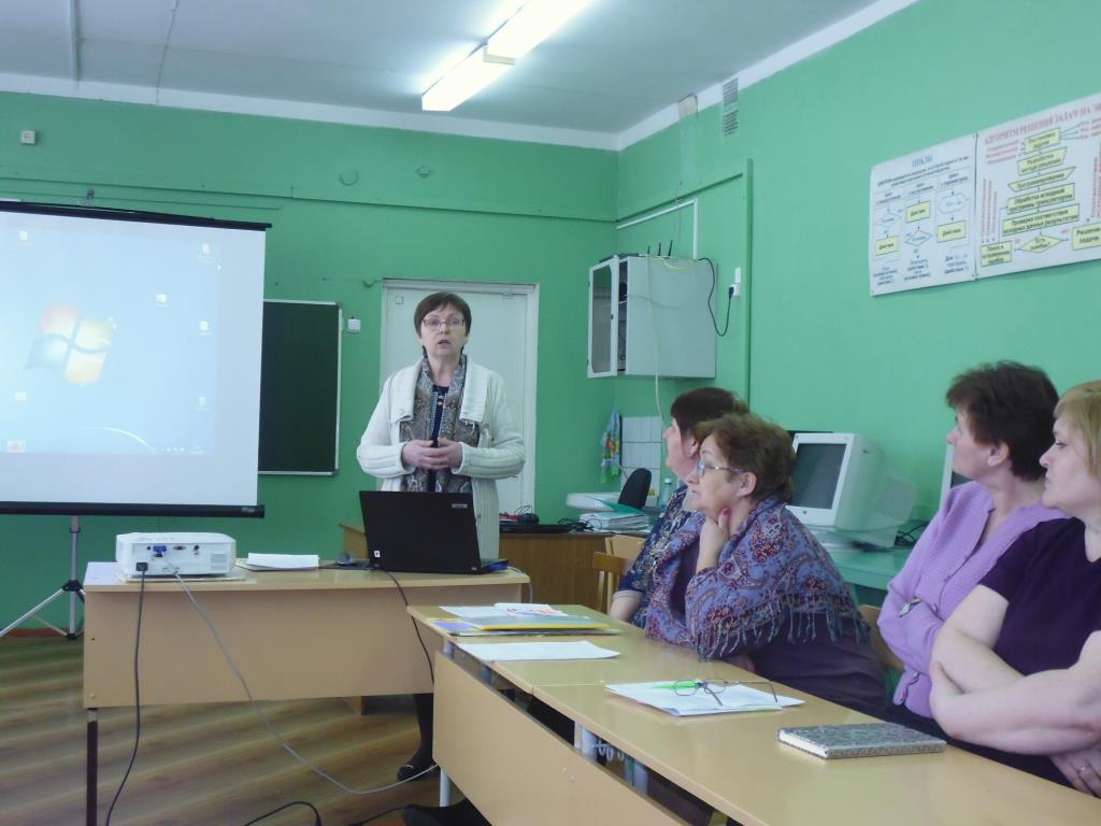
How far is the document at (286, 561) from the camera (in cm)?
435.9
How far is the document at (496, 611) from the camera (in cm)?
358.7
